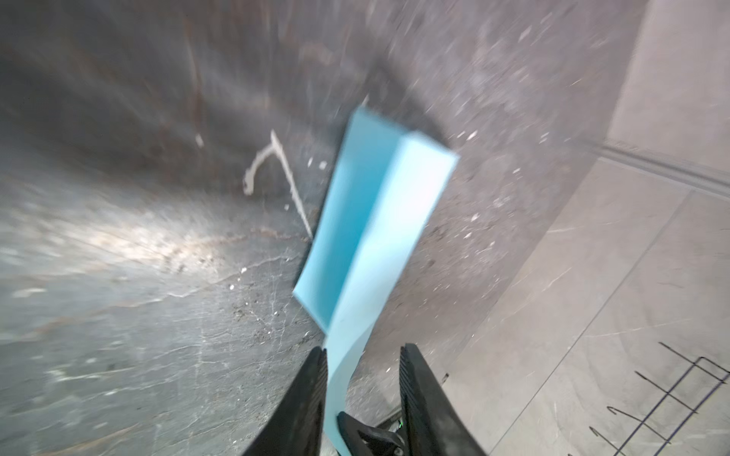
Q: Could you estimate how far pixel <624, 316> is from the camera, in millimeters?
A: 593 mm
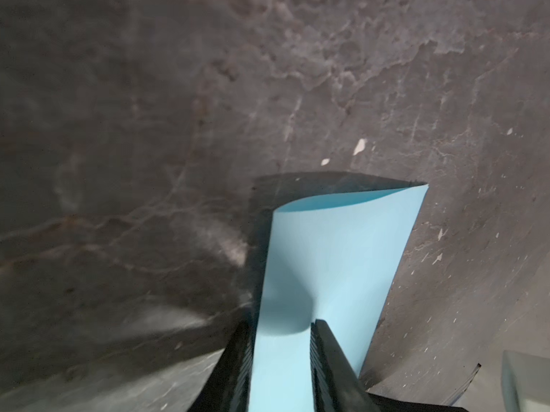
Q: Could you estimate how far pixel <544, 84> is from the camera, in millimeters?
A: 150 mm
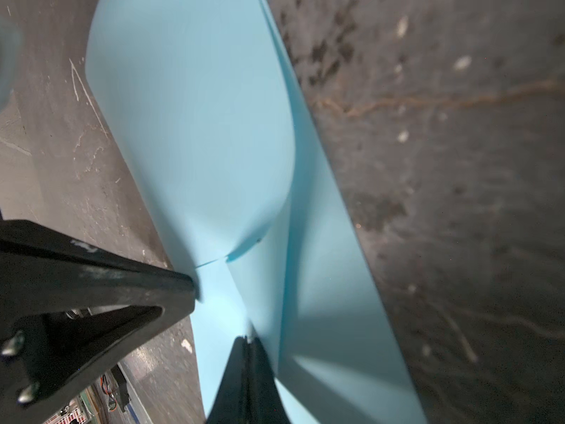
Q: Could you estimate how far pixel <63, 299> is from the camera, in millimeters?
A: 72 mm
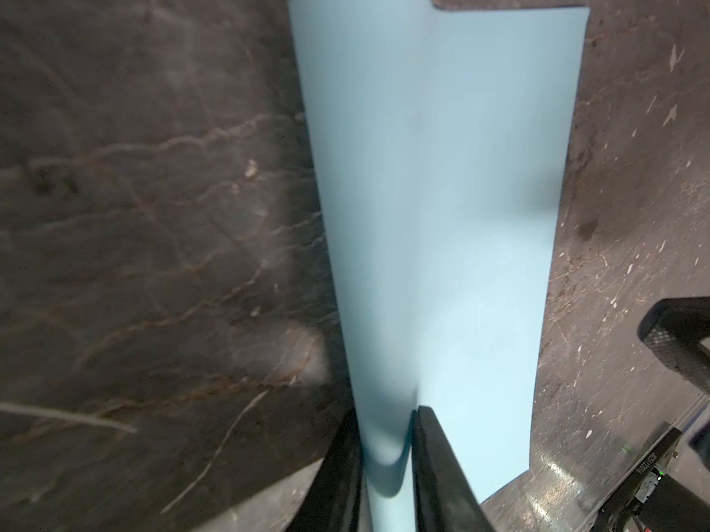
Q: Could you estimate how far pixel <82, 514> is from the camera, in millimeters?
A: 72 mm
